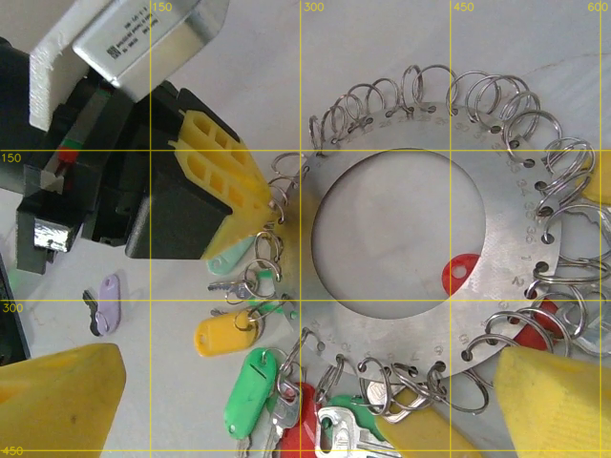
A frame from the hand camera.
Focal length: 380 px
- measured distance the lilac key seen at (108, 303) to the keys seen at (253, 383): 15.8 centimetres
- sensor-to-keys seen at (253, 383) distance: 19.6 centimetres
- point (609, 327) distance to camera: 13.1 centimetres
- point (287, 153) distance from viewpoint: 24.0 centimetres
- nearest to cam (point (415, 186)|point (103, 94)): Point (103, 94)
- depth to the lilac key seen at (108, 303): 29.0 centimetres
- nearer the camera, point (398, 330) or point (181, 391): Point (398, 330)
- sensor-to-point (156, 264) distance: 27.6 centimetres
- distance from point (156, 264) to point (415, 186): 19.3 centimetres
